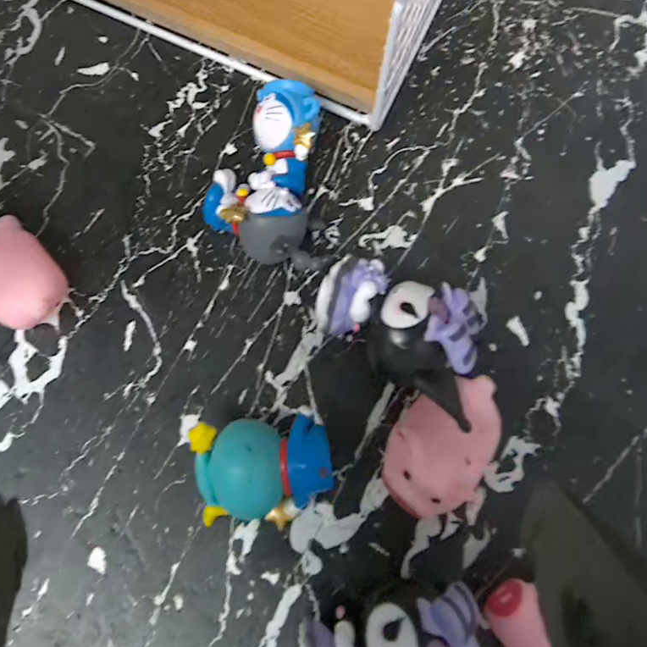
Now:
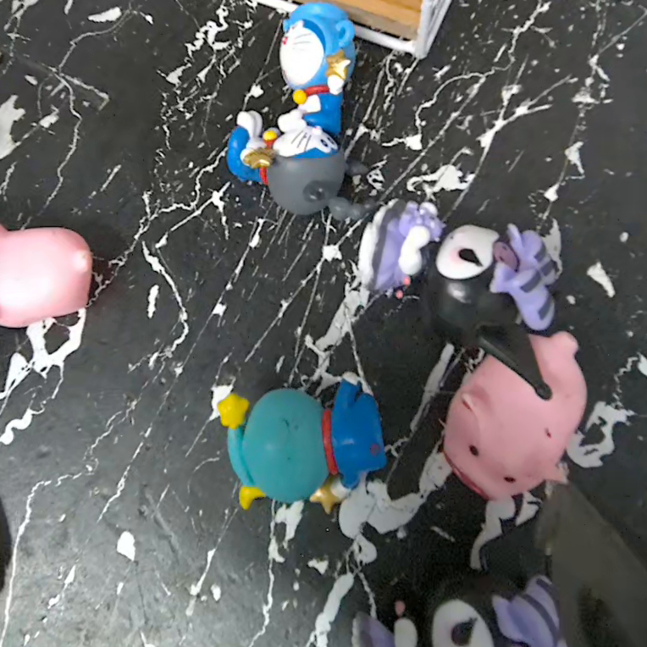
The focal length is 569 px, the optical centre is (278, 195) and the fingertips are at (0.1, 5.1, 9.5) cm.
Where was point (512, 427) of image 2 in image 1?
[439, 456]
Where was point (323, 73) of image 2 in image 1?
[291, 141]
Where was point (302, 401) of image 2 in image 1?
[263, 430]
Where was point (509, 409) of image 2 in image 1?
[437, 441]
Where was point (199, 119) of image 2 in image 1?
[177, 171]
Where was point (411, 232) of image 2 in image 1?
[361, 285]
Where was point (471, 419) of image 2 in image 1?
[405, 449]
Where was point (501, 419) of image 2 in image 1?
[430, 449]
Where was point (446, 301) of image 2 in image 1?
[388, 346]
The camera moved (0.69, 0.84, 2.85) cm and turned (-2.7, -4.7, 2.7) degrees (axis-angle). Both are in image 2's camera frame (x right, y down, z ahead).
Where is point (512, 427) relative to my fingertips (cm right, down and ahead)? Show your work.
Same point in image 1: (439, 456)
Lens distortion: small, but non-square pixels can throw off triangulation
Depth ~ 15.9 cm
Right of the camera ~ 6.6 cm
Down from the camera ~ 6.0 cm
Offset = (right, down, depth) - fingertips = (6.6, 6.0, 15.9) - (0.1, 5.1, 9.5) = (6.5, 0.9, 6.4) cm
Is that point where the fingertips would close? no
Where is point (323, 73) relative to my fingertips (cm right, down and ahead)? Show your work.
Same point in image 1: (291, 141)
Lens distortion: small, but non-square pixels can throw off triangulation
Depth ~ 20.7 cm
Right of the camera ~ 1.7 cm
Down from the camera ~ -4.1 cm
Offset = (right, down, depth) - fingertips = (1.7, -4.1, 20.7) - (0.1, 5.1, 9.5) = (1.6, -9.2, 11.2) cm
Is that point where the fingertips would close? no
